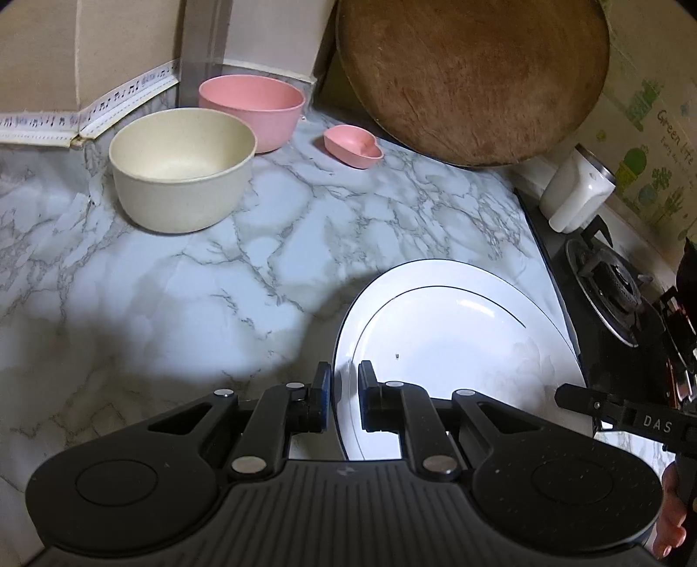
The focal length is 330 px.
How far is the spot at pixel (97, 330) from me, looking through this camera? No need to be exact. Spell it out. fifteen centimetres
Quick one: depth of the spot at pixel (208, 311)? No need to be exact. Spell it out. nineteen centimetres
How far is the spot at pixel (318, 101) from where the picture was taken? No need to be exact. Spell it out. forty-three centimetres
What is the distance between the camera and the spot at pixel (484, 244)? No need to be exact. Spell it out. thirty-four centimetres
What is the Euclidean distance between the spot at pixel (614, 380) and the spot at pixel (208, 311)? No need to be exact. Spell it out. forty-two centimetres
